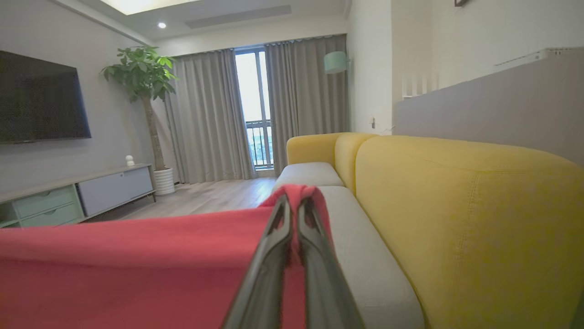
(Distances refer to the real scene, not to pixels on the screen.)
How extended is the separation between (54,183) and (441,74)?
312.1 cm

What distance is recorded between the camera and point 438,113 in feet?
3.467

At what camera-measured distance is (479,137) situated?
78.8 centimetres

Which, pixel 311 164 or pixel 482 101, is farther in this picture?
pixel 311 164

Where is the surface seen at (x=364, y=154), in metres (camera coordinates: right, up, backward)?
(0.413, 0.161, -1.291)

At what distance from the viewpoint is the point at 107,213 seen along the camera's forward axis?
99.88 inches

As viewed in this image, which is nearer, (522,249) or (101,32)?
(522,249)

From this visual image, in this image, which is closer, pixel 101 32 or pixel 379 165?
pixel 379 165

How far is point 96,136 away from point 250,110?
2085 mm

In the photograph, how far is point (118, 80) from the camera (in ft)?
8.784

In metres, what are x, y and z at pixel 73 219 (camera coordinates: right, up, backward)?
(-1.858, -0.308, -1.836)

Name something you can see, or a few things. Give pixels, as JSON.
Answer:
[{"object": "garment", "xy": [137, 265]}]

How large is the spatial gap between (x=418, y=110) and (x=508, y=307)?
42.72 inches

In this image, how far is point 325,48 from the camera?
328.1 cm

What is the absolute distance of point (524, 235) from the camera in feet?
1.370

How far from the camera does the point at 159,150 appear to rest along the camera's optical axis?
309.9 centimetres

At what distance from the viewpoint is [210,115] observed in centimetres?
363.8

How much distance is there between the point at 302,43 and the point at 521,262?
363.7 centimetres
